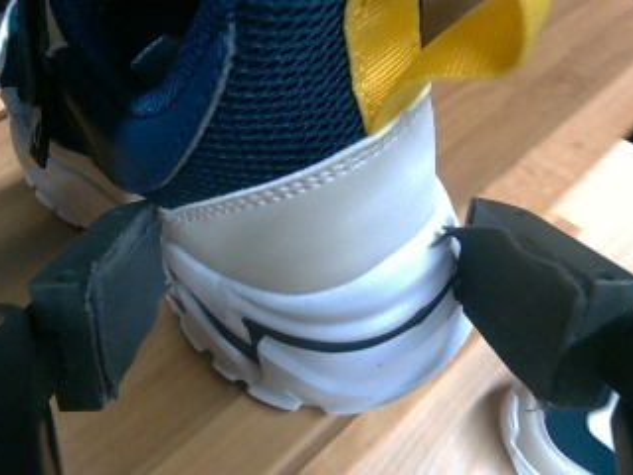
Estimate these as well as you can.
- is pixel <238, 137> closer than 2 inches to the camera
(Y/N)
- N.
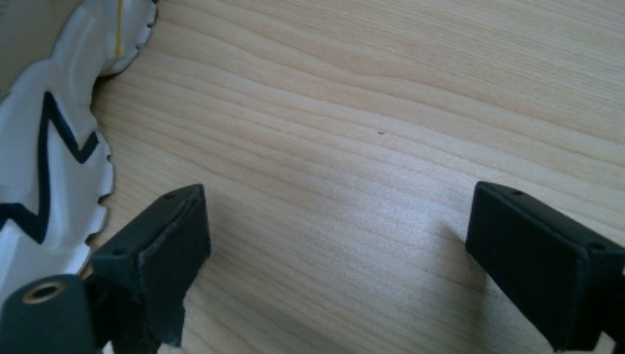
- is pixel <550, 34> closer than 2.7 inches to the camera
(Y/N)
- N.
